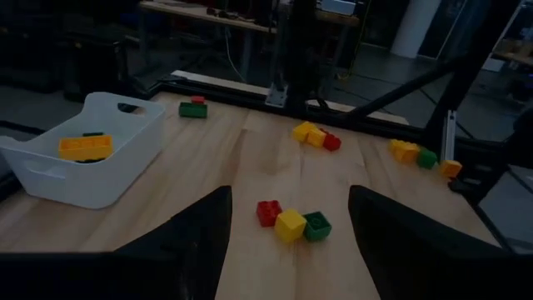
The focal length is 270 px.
Across, is the brick seen at <317, 230> bigger than 2 inches?
Nope.
What distance separates the brick seen at <317, 230> from the camera (inches)? No need to be exact.
15 inches.
How far is the small yellow block seen at <450, 166> from me, looking through this camera (inches)? No need to be exact.
23 inches.
What's the 3D distance the brick seen at <317, 230> to the small yellow block seen at <450, 166> (inches)? No need to be exact.
16 inches.
